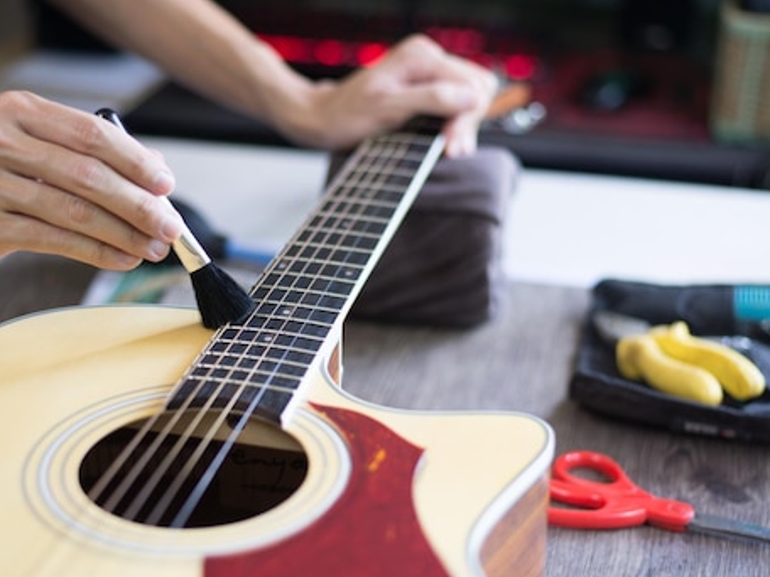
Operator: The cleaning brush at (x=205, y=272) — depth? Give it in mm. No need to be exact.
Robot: 993
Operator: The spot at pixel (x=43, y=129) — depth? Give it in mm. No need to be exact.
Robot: 973
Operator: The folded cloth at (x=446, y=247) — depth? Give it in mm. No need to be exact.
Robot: 1186
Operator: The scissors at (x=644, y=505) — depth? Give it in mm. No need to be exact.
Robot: 997
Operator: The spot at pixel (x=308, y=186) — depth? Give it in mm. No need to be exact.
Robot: 1433
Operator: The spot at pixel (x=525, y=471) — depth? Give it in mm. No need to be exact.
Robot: 881
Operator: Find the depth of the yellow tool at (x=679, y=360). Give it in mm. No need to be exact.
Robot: 1096
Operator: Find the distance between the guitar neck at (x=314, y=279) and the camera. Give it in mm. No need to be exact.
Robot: 1049
